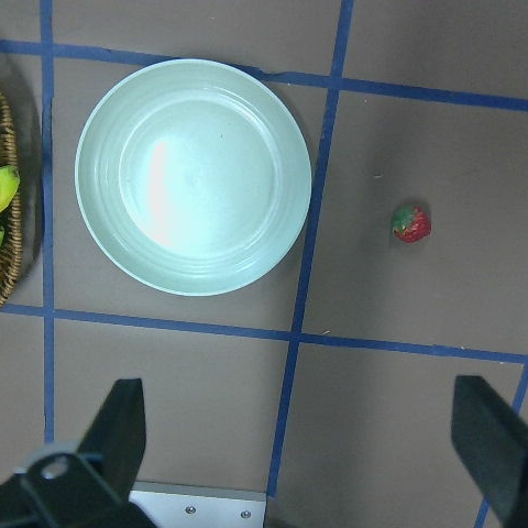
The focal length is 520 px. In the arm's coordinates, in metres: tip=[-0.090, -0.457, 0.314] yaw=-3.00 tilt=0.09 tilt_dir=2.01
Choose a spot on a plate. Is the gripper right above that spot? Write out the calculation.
Plate: at (194, 164)
Spot straight below the gripper: (271, 205)
Offset right in the image ≈ -0.066 m
Offset up in the image ≈ 0.036 m
Image right, in the arm's axes = (cos(yaw), sin(yaw)) = (cos(-3.00), sin(-3.00)) = (-0.990, -0.141)
Image up, in the arm's axes = (-sin(yaw), cos(yaw)) = (0.141, -0.990)
Move = offset right × image right + offset up × image up = -0.066 × (-0.990, -0.141) + 0.036 × (0.141, -0.990) = (0.070, -0.026) m
Target = tip + move = (-0.090, -0.457) + (0.070, -0.026) = (-0.020, -0.483) m
Length of the move = √(0.070² + (-0.026)²) = 0.075 m
Lined up (within 0.02 m)? 0.075 ≥ 0.02, so no
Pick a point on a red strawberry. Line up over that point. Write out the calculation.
Red strawberry: at (409, 220)
Spot straight below the gripper: (271, 205)
Offset right in the image ≈ 0.117 m
Offset up in the image ≈ -0.013 m
Image right, in the arm's axes = (cos(yaw), sin(yaw)) = (cos(-3.00), sin(-3.00)) = (-0.990, -0.141)
Image up, in the arm's axes = (-sin(yaw), cos(yaw)) = (0.141, -0.990)
Move = offset right × image right + offset up × image up = 0.117 × (-0.990, -0.141) + (-0.013) × (0.141, -0.990) = (-0.118, -0.004) m
Target = tip + move = (-0.090, -0.457) + (-0.118, -0.004) = (-0.208, -0.461) m
Length of the move = √((-0.118)² + (-0.004)²) = 0.118 m
Lined up to begin with (within 0.02 m)? 0.118 ≥ 0.02, so no
